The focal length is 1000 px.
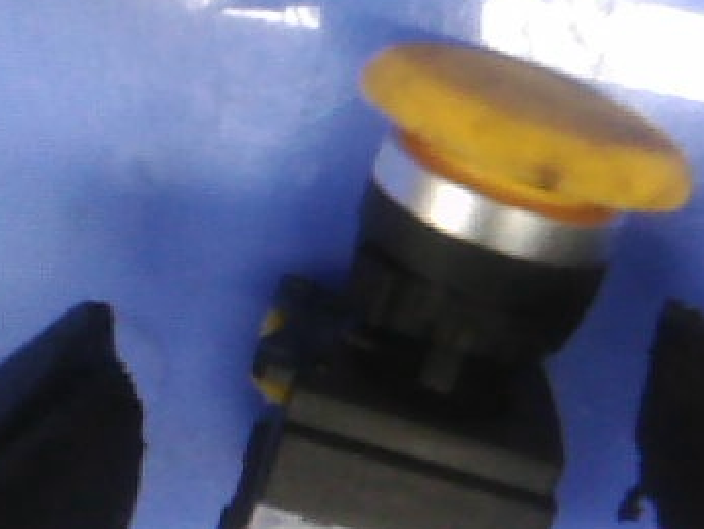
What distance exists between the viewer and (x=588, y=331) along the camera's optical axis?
0.465 ft

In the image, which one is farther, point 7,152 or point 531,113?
point 7,152

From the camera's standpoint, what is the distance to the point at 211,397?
0.147m

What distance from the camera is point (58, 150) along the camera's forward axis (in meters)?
0.137

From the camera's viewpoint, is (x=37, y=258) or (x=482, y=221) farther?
(x=37, y=258)

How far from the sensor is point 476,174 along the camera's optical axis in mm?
103

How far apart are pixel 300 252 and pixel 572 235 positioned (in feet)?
0.153

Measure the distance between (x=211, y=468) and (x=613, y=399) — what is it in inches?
2.31

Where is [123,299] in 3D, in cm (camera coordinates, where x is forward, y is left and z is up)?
(14.3, 3.2, -0.5)

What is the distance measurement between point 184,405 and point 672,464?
68 mm

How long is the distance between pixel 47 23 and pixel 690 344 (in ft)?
0.296

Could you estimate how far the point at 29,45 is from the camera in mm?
133

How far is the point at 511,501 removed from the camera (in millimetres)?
107

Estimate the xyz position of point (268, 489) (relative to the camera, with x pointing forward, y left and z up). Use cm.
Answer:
(10.7, 0.9, -2.3)

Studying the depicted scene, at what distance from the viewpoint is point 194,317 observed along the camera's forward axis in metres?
0.143

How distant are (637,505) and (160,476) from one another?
0.222ft

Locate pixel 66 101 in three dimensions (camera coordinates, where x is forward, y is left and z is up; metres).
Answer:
(0.135, 0.038, 0.022)

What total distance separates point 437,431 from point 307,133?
0.048m

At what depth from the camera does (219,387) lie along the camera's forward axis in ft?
0.479

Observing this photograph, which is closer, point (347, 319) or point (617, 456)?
point (347, 319)

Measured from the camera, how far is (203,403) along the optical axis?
14.7 cm
